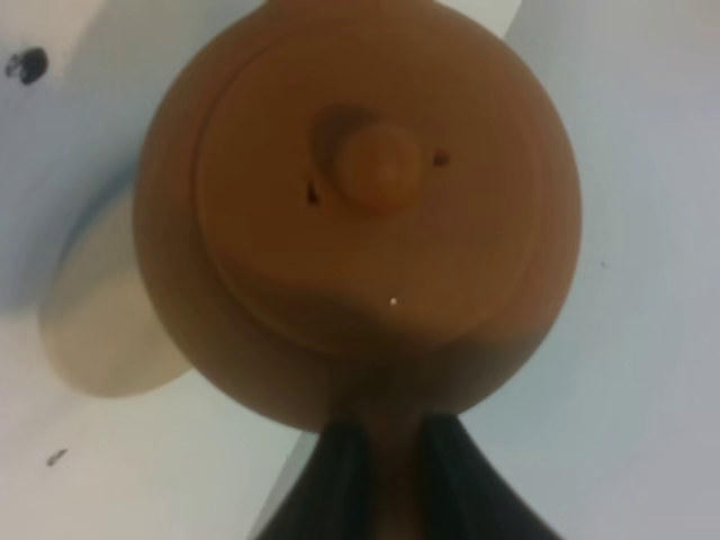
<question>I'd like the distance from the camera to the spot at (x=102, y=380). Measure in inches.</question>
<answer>~9.4 inches</answer>
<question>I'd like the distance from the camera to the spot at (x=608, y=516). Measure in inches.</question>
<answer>~16.0 inches</answer>
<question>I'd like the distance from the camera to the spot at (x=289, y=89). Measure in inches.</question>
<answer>~5.0 inches</answer>
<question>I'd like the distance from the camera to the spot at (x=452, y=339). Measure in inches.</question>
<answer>~4.8 inches</answer>
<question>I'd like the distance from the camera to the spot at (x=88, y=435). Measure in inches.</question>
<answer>~10.6 inches</answer>
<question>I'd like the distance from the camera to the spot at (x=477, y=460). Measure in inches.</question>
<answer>~3.8 inches</answer>
